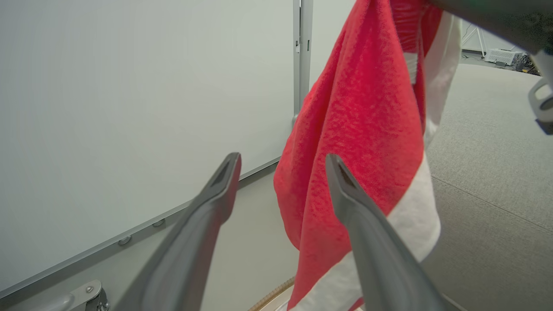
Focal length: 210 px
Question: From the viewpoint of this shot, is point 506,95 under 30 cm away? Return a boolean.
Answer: False

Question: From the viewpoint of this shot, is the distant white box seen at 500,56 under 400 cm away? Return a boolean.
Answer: True

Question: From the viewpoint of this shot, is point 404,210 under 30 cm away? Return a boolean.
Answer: True

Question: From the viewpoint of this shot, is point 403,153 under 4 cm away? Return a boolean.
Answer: False

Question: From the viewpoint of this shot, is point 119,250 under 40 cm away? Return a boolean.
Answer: False

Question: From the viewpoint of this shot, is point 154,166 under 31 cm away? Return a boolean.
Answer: False

